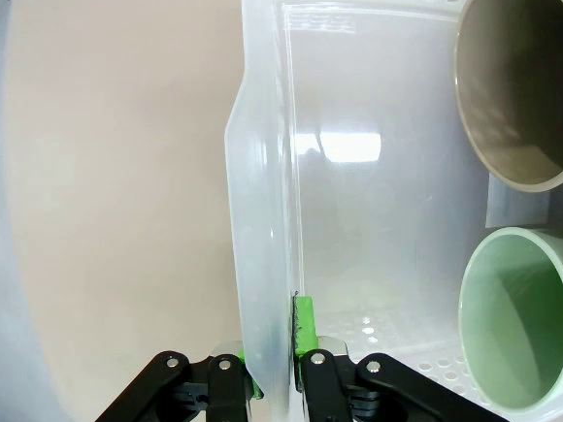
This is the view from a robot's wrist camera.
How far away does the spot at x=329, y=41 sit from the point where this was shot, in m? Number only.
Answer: 0.198
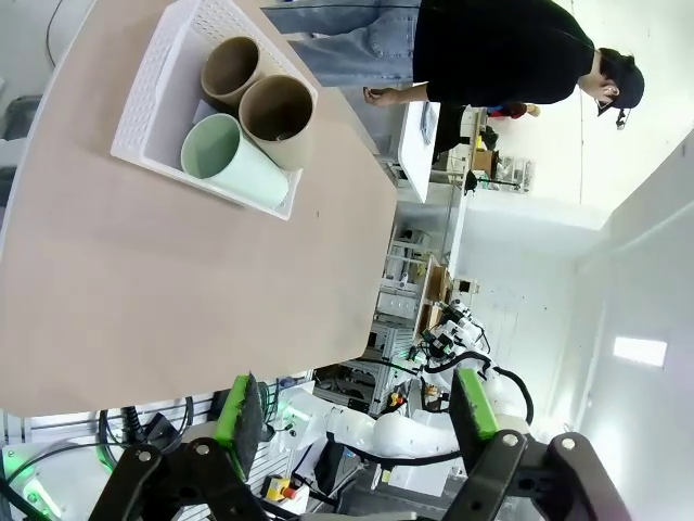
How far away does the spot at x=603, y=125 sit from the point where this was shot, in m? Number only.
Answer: 4.139
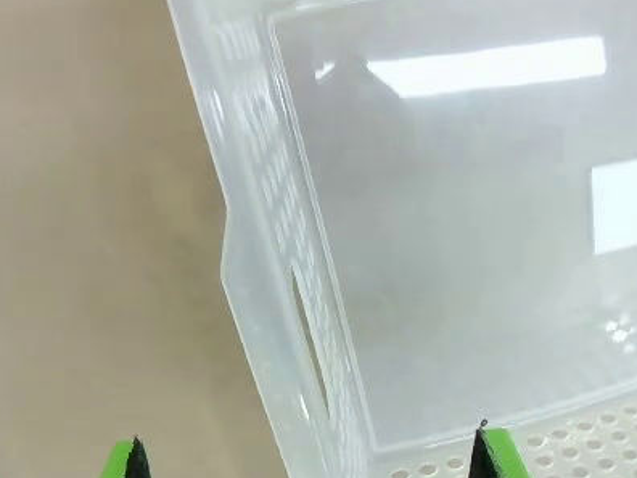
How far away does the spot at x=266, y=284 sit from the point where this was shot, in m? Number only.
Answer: 0.133
